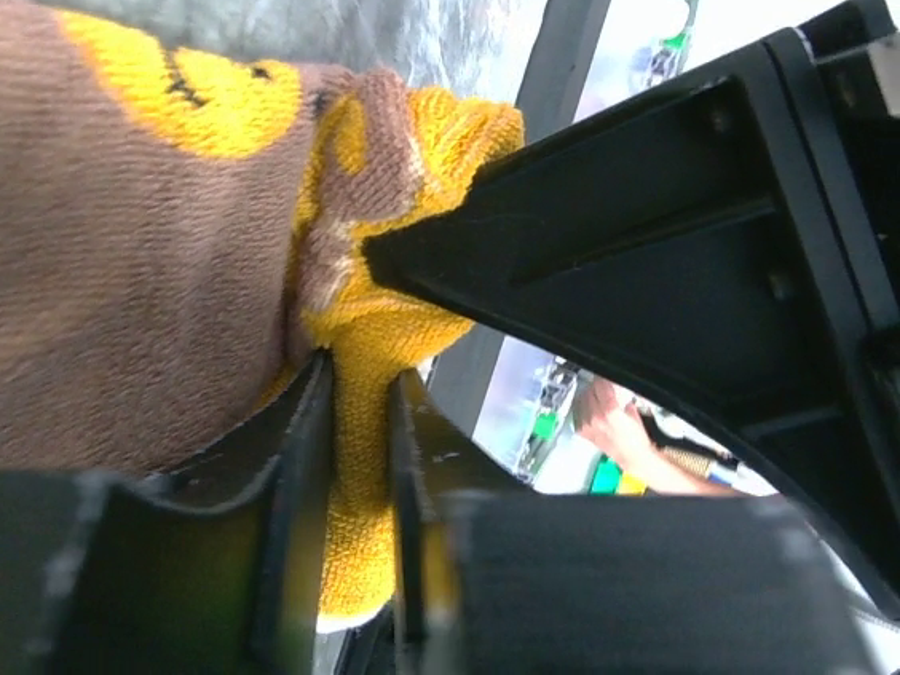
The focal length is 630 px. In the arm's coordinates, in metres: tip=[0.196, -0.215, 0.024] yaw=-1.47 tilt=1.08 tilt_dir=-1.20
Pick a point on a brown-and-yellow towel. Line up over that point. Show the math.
Brown-and-yellow towel: at (125, 219)
Going straight down, the gripper lands at: (362, 370)
Offset right in the picture ≈ -0.046 m
Offset up in the picture ≈ 0.061 m
Picture right, in the arm's axes = (cos(yaw), sin(yaw)) = (cos(-1.47), sin(-1.47)) = (0.101, -0.995)
Picture up, in the arm's axes = (-sin(yaw), cos(yaw)) = (0.995, 0.101)
Move = offset right × picture right + offset up × picture up = -0.046 × (0.101, -0.995) + 0.061 × (0.995, 0.101) = (0.056, 0.052) m
Target = tip + move = (0.196, -0.215) + (0.056, 0.052) = (0.252, -0.163) m
Length of the move = √(0.056² + 0.052²) = 0.076 m
Lined up before the move (within 0.02 m)? 0.076 ≥ 0.02, so no
